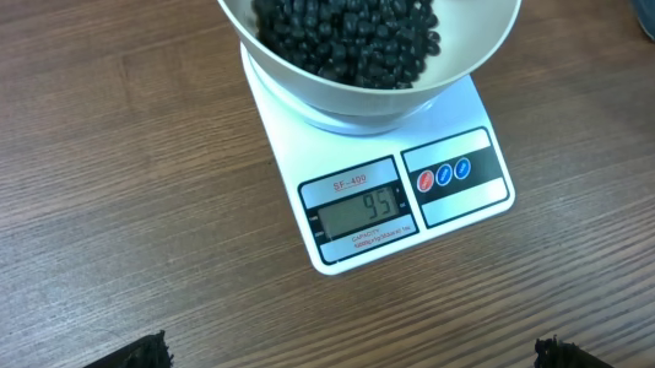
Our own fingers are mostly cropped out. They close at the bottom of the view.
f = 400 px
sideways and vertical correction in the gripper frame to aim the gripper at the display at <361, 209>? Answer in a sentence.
Aligning the claw with the display at <361, 209> in the gripper's own frame takes 0.2 cm to the left and 3.7 cm down.
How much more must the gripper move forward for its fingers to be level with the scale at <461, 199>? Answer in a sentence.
In the gripper's forward direction, the gap from the tips to the scale at <461, 199> measures 18.3 cm.
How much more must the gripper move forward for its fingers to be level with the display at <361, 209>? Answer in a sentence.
In the gripper's forward direction, the gap from the tips to the display at <361, 209> measures 16.8 cm.
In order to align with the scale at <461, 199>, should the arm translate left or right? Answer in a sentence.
Aligning the TCP with the scale at <461, 199> requires a shift to the right.
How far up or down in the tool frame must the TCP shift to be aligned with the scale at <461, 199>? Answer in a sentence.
The TCP, moving up or down in the gripper frame to center on the scale at <461, 199>, needs to go 3.7 cm down.
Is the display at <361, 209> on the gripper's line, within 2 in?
Yes
